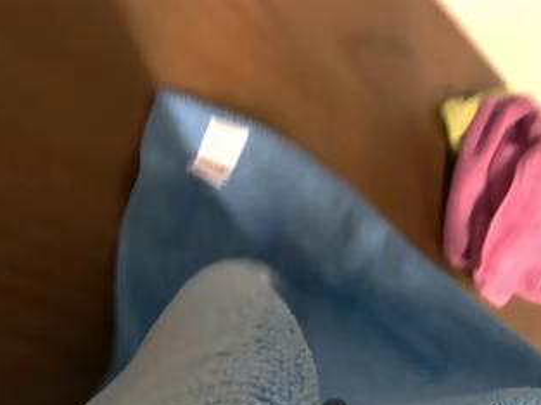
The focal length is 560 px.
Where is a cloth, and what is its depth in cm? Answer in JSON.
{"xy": [505, 241], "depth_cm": 52.6}
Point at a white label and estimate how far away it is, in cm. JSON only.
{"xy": [223, 137], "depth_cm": 30.7}
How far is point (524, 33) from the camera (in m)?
0.59
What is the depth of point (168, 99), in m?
0.29
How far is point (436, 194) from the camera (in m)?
0.53
